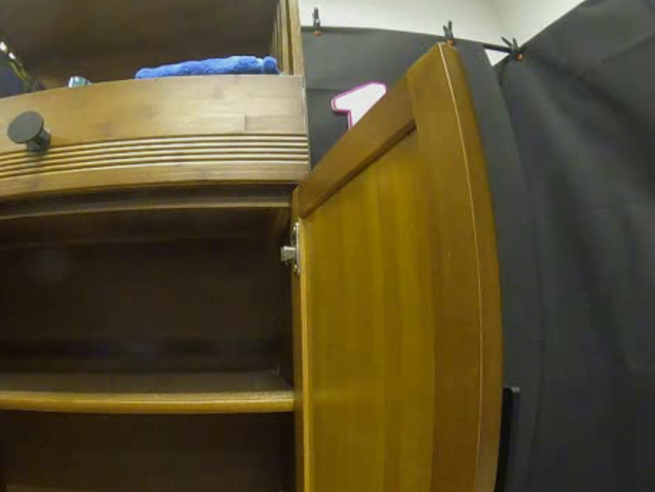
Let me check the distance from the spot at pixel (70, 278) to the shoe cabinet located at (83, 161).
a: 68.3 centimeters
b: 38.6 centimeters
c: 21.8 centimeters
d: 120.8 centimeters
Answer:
b
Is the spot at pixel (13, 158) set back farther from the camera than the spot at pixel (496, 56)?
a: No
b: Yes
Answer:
a
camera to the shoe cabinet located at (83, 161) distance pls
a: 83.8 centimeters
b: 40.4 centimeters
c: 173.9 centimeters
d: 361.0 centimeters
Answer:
b
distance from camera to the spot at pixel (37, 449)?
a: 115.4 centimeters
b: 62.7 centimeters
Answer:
b
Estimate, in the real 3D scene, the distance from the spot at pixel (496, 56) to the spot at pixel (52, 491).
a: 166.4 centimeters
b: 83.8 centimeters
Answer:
a
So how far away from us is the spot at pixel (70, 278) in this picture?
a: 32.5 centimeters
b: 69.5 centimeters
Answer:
b
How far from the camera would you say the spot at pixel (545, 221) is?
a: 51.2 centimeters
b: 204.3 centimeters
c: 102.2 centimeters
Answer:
c
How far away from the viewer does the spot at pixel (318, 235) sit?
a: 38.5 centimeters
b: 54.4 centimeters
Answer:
a
